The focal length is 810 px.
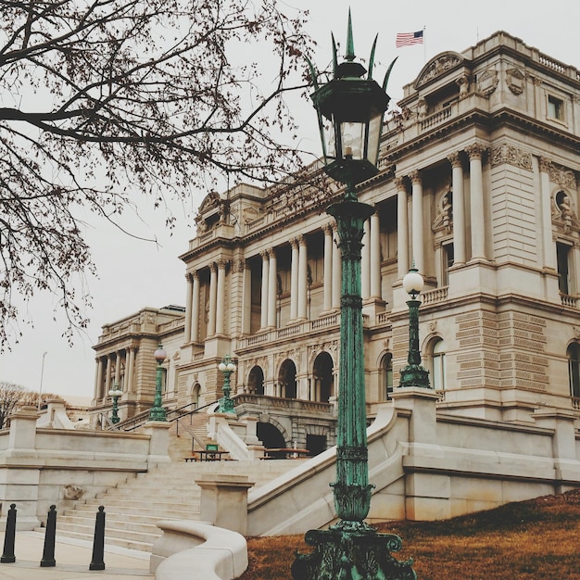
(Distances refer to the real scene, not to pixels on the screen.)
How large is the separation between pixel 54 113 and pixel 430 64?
40.4m

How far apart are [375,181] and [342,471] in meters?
44.1

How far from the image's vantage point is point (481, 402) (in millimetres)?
37844

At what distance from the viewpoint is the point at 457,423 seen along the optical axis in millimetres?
19172

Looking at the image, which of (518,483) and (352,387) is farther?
(518,483)

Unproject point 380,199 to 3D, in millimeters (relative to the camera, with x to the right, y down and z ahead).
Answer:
(5641, -5641, 50438)

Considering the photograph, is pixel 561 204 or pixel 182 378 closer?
pixel 561 204

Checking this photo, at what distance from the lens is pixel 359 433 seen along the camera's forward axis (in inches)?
309

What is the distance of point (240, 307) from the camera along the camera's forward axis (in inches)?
2484

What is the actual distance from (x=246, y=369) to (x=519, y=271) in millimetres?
24328

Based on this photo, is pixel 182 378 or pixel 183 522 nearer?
pixel 183 522

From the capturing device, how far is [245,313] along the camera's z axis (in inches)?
2474

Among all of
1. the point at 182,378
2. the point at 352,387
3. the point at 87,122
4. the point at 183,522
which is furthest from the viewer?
the point at 182,378

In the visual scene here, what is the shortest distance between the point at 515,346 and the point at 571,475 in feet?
58.9

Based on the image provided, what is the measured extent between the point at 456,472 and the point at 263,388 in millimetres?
38313

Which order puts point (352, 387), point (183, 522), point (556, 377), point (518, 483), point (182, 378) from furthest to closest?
point (182, 378) > point (556, 377) > point (518, 483) > point (183, 522) > point (352, 387)

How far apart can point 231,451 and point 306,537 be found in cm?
2368

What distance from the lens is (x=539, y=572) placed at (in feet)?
37.3

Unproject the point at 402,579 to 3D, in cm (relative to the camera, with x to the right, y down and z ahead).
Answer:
(107, 274, 765)

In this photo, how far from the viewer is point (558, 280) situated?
4209 centimetres

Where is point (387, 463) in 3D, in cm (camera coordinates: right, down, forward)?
(211, 375, 1742)

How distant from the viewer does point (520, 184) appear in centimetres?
4159

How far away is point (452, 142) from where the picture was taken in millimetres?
43156
